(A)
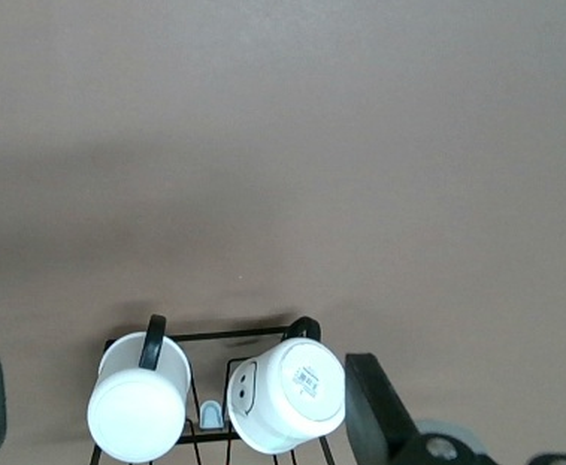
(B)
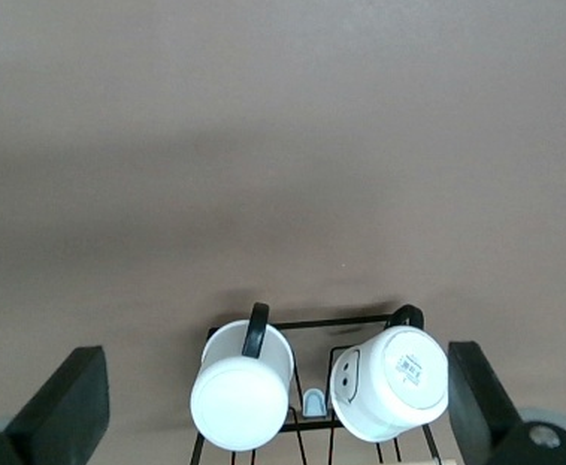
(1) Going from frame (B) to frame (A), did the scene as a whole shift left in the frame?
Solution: yes
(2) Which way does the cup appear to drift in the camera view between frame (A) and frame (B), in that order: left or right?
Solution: right
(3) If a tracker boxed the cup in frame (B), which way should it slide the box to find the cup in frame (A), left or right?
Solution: left
